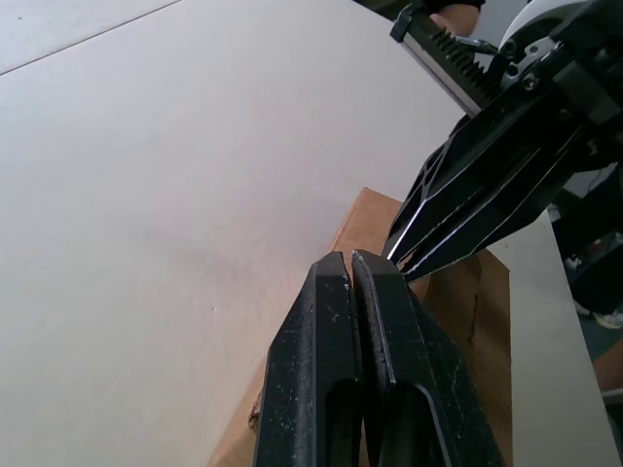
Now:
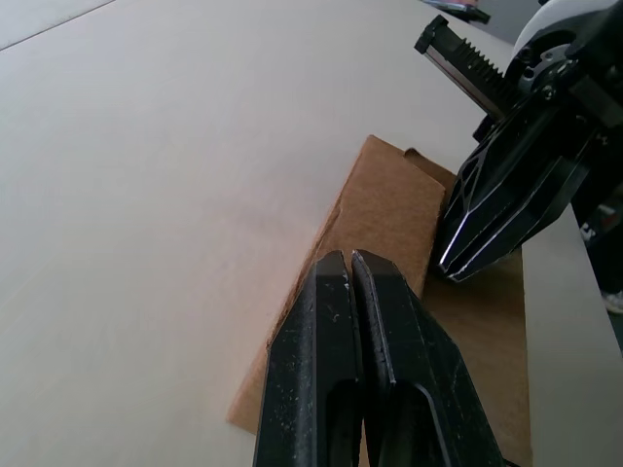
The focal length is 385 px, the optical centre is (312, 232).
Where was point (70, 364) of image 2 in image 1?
[44, 418]
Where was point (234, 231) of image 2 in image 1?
[221, 273]
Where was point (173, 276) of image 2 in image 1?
[157, 322]
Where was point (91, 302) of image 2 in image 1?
[70, 349]
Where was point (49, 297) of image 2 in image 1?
[27, 343]
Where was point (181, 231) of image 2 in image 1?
[168, 273]
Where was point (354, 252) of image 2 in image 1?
on the gripper
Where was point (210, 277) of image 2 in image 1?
[195, 323]
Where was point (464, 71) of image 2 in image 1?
moved
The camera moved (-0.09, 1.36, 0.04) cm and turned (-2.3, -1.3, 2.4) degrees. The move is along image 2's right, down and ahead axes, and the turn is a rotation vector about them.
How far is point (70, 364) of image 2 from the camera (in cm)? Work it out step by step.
In image 1: (44, 418)
Lens distortion: small
With the camera's turn undone = (44, 418) rotated by (2.3, 1.3, -2.4) degrees = (69, 407)
Disparity in y = 407 - 364 = 43 px
Pixels from centre = 407 - 232 = 175 px
Depth = (focal length · move down - pixels from centre · move ahead) / disparity = (385 · 1.36 - 175 · 0.04) / 43 = (523.6 - 7) / 43 = 516.6 / 43 = 12.0 cm
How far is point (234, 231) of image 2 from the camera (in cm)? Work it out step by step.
In image 1: (221, 273)
Lens distortion: small
With the camera's turn undone = (221, 273) rotated by (2.3, 1.3, -2.4) degrees = (232, 261)
Disparity in y = 261 - 231 = 30 px
Pixels from centre = 261 - 232 = 29 px
Depth = (focal length · move down - pixels from centre · move ahead) / disparity = (385 · 1.36 - 29 · 0.04) / 30 = (523.6 - 1.16) / 30 = 522.44 / 30 = 17.4 cm
